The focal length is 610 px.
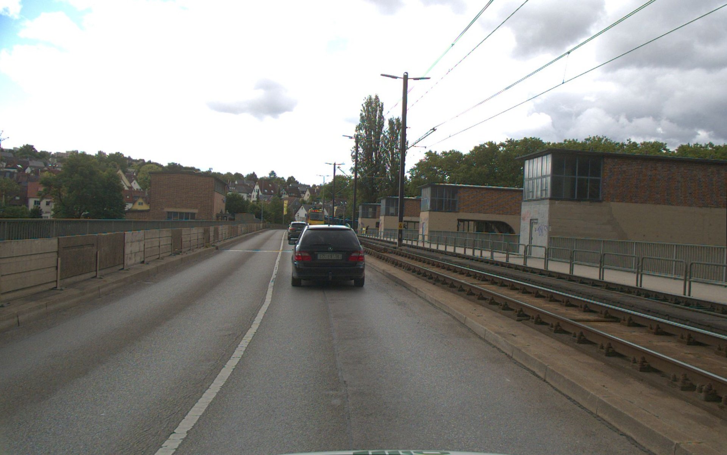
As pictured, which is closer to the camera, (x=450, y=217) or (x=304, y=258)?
(x=304, y=258)

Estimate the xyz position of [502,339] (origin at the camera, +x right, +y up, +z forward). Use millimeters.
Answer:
(1696, -1407, 7818)

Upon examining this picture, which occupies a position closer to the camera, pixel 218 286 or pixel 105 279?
pixel 105 279

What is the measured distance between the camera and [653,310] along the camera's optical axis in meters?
10.2

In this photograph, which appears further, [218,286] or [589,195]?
[589,195]

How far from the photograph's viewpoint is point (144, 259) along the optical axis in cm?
1723

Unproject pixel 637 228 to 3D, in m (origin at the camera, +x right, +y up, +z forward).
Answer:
(14.18, -0.22, 32.30)

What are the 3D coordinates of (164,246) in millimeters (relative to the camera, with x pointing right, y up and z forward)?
(-6797, -707, 20327)

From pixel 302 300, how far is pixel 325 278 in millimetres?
1371

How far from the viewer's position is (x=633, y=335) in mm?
8574

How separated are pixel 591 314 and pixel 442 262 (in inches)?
457

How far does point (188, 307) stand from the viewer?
1086cm

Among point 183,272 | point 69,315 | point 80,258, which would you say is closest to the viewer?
point 69,315

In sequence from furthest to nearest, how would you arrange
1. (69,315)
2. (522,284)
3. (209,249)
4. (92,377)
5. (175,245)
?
(209,249), (175,245), (522,284), (69,315), (92,377)

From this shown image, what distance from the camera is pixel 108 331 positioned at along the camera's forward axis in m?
8.74

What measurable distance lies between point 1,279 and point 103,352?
288cm

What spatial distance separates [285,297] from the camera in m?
12.7

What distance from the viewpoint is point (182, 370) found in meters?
6.47

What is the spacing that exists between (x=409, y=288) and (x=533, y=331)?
5556 millimetres

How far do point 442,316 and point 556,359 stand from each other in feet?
13.0

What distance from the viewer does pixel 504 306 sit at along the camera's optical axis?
10.9 meters

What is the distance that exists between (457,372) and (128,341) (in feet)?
14.1

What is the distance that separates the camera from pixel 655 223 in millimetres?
32454
